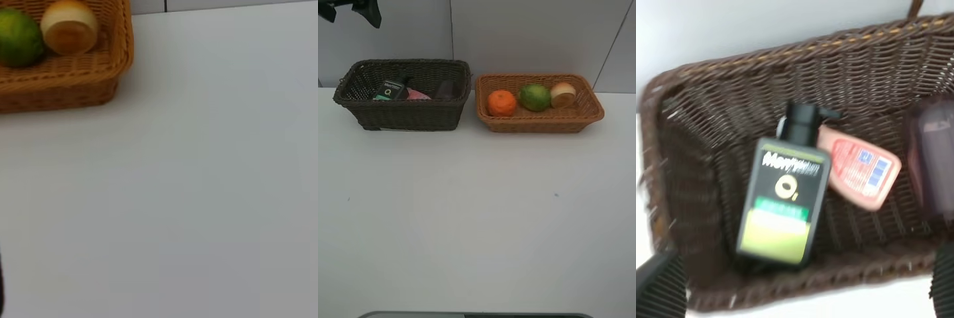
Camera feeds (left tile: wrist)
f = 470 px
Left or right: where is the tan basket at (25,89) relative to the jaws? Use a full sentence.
Relative to my fingers, the tan basket at (25,89) is on my left.
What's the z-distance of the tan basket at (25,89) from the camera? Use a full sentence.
The distance from the camera to the tan basket at (25,89) is 48.7 cm.
